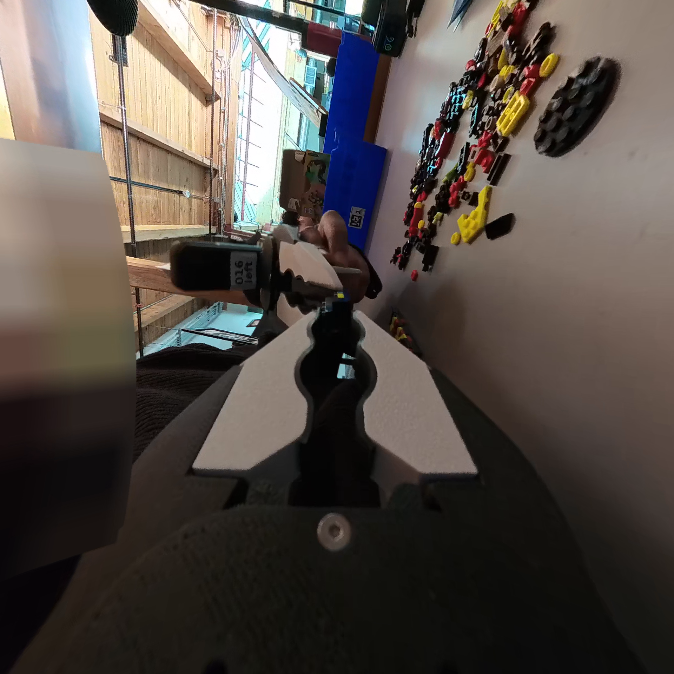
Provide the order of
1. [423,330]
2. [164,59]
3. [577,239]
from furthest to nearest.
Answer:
[164,59]
[423,330]
[577,239]

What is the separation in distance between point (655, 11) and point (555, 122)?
1.33 inches

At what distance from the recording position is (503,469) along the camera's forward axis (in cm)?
6.4

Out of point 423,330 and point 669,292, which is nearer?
point 669,292

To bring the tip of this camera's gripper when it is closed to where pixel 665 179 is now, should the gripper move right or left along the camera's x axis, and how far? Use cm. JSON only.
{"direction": "right", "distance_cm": 9.4}

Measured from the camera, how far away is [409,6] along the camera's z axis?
44.0cm

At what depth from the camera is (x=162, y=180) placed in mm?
4345

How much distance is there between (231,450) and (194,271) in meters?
0.23

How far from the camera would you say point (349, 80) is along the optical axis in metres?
0.73

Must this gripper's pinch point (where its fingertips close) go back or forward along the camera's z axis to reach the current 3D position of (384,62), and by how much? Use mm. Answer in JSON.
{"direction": "forward", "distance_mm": 560}

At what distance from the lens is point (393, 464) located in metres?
0.07

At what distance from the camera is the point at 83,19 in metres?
1.84

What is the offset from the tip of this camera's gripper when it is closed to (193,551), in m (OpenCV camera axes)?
(-0.024, 0.050, -0.105)

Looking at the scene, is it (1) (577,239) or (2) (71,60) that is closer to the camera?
(1) (577,239)

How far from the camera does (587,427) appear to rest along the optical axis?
9.1 centimetres

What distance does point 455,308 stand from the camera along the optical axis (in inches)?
7.38

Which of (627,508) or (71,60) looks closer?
(627,508)

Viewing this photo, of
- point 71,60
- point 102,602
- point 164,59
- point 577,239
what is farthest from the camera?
point 164,59

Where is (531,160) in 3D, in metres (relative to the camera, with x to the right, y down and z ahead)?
(0.095, -0.086, 0.138)

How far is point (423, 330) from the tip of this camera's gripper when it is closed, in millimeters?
110

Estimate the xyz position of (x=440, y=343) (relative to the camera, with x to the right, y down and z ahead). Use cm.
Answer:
(7.3, 0.5, 20.1)

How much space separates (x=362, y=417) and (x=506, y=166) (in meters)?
0.17

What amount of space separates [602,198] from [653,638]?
0.412 ft

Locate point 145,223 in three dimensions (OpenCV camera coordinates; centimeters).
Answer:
(-274.0, -162.0, 404.7)

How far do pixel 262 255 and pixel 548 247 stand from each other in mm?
246

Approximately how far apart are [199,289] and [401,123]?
1.391ft

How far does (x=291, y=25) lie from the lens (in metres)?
1.31
